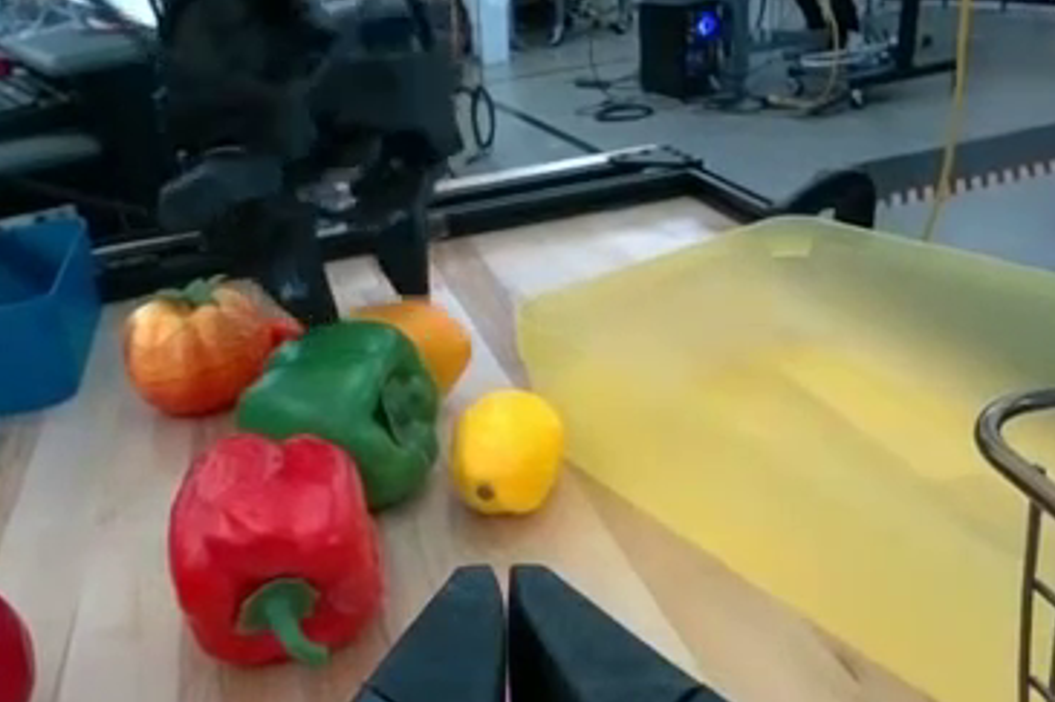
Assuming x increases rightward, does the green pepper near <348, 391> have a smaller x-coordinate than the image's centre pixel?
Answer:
yes
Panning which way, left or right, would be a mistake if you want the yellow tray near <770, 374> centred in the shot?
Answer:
left
